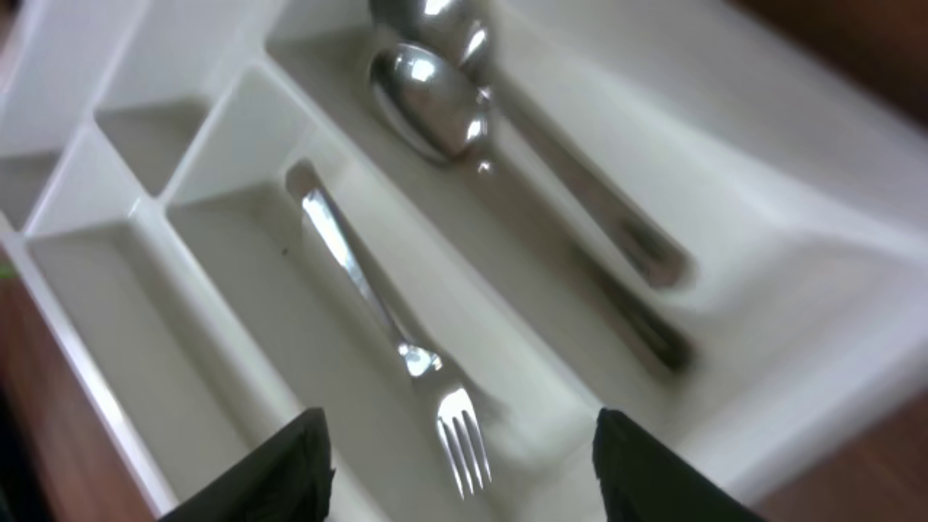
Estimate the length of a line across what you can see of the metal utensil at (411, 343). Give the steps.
Real span ≈ 19.5 cm
Endpoints: (311, 166), (490, 481)
Span in the image = sqrt((490 - 311)^2 + (481 - 166)^2) = 362 px
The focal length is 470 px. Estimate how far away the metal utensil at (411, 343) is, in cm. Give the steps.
Distance = focal length * real span / span in the image = 470 * 19.5 / 362 = 25.3 cm
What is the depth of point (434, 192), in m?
0.225
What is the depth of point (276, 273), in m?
0.274
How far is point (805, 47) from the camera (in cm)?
17.9
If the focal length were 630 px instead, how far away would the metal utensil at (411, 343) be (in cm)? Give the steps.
Distance = focal length * real span / span in the image = 630 * 19.5 / 362 = 33.9 cm
